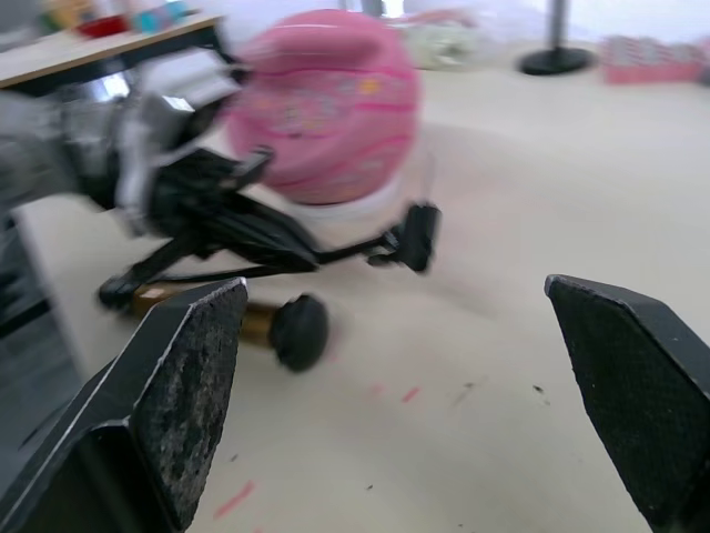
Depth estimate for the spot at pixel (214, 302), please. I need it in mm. Estimated at 82 mm.
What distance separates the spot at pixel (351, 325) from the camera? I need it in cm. Close to 28.7 cm.
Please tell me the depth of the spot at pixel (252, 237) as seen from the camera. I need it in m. Estimated at 0.253 m.
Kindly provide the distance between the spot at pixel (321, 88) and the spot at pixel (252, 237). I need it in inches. Somewhere around 6.3 in.
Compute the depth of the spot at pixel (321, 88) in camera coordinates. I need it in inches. 13.7 in or so.
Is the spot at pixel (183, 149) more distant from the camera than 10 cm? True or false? true
